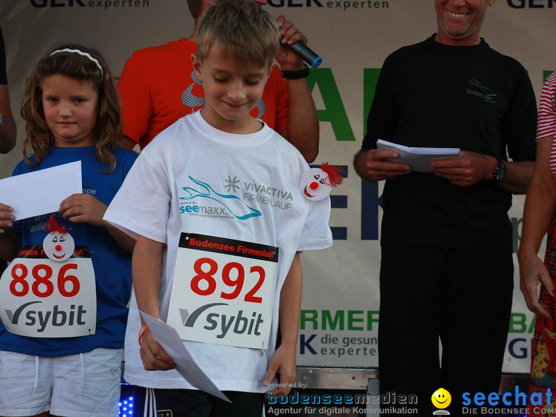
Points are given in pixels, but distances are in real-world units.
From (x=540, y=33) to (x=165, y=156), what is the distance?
294cm

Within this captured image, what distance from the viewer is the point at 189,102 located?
9.88 feet

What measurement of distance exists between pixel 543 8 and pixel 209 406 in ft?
10.7

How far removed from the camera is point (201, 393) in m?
2.07

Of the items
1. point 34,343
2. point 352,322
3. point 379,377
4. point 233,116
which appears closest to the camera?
point 233,116

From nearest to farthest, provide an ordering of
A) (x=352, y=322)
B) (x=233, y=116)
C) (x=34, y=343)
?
1. (x=233, y=116)
2. (x=34, y=343)
3. (x=352, y=322)

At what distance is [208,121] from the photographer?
222 cm

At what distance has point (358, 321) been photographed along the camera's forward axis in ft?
14.1

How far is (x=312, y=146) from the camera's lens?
3.20 metres

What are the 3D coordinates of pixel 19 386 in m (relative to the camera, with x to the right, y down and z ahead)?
(-0.85, 0.59, 2.53)

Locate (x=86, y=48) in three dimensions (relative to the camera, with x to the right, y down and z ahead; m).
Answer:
(-0.72, -0.60, 2.88)

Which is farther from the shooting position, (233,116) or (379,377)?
(379,377)

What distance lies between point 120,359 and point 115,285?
0.86 ft

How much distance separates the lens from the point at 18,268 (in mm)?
2618

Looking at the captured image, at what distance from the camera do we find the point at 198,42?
2.12m

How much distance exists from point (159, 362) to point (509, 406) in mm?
1762

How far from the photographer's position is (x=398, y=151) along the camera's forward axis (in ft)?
9.38

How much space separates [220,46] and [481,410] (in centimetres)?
177

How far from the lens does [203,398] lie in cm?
207

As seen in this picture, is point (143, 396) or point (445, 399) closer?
point (143, 396)

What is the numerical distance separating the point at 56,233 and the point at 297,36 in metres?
1.16

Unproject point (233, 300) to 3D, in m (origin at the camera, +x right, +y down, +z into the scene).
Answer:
(-0.12, 0.25, 2.10)

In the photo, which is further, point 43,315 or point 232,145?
point 43,315
